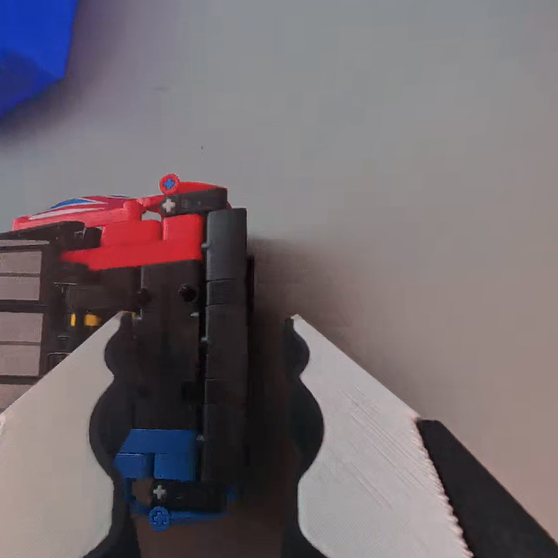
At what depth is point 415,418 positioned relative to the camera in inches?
3.79

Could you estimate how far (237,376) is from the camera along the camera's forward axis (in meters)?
0.145

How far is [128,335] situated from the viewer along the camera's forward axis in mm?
125

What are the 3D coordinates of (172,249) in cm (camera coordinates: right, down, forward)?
(-3.7, -0.8, 16.1)

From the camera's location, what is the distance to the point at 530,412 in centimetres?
12.9

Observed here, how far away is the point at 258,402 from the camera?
0.607 feet

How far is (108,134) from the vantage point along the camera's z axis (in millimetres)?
316

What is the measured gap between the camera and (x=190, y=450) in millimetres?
140

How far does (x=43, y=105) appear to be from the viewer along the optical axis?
40.1 cm

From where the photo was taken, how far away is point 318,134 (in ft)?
0.658
